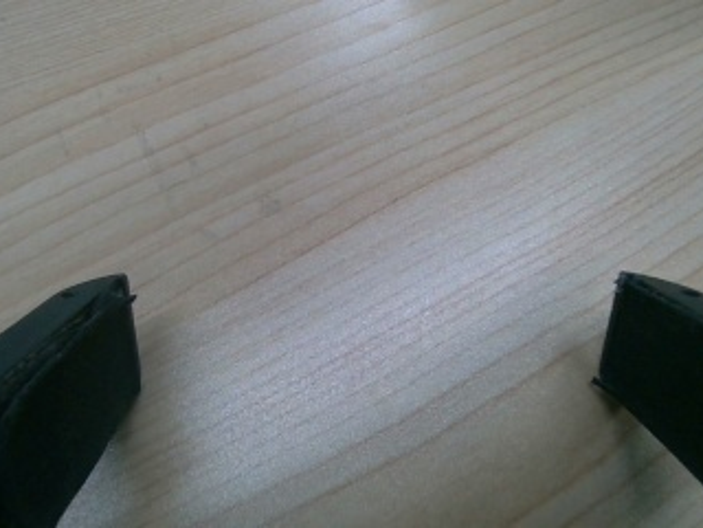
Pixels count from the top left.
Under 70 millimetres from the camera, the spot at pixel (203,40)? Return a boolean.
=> False
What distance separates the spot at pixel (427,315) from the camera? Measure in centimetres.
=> Roughly 10.4 centimetres from the viewpoint.
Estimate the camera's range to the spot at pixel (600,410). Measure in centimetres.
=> The depth is 9.7 centimetres.
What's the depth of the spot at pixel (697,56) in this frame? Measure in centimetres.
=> 14.3 centimetres.
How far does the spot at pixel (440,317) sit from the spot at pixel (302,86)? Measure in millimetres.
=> I get 75 millimetres.
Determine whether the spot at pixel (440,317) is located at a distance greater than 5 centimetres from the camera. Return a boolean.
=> True
